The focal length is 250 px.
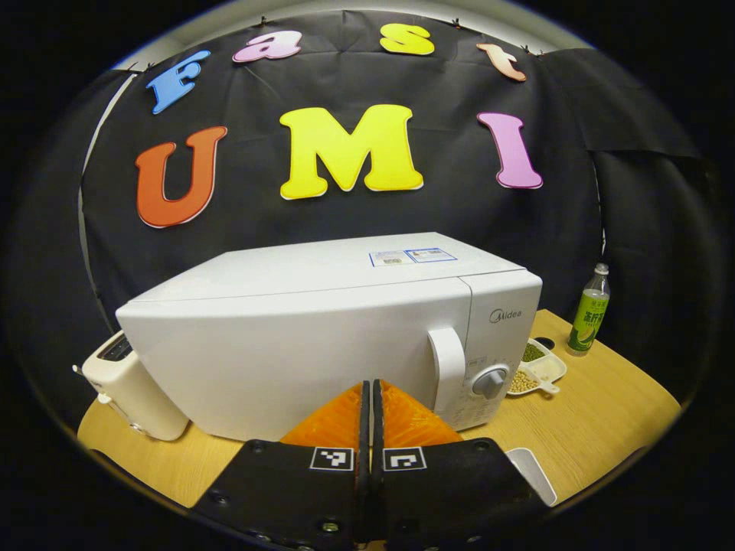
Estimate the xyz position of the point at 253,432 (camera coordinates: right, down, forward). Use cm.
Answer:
(-13.5, 20.7, 20.6)

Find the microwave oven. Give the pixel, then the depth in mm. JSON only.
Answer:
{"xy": [316, 337], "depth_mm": 159}

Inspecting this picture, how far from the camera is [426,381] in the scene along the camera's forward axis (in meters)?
0.184

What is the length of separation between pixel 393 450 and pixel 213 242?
2.051 ft

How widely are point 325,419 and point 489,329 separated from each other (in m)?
0.142

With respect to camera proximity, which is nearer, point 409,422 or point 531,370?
point 409,422

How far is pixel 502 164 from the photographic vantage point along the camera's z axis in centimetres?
55.0

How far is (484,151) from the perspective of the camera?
1.806 ft

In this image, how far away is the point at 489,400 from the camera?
0.217 meters

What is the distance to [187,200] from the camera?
1.556 ft

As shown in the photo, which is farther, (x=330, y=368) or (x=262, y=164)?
(x=262, y=164)

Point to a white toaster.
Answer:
(133, 386)

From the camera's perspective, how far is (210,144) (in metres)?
0.454

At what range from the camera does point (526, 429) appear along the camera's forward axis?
217 millimetres

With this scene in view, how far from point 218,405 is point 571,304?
875 mm

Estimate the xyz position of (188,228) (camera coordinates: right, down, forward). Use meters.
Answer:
(-0.457, -0.138, 0.493)

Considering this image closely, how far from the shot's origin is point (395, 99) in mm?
513

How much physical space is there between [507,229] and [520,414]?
21.09 inches

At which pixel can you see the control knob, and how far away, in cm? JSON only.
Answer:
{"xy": [491, 381], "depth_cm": 18.7}

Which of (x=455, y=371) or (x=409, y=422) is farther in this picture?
(x=455, y=371)
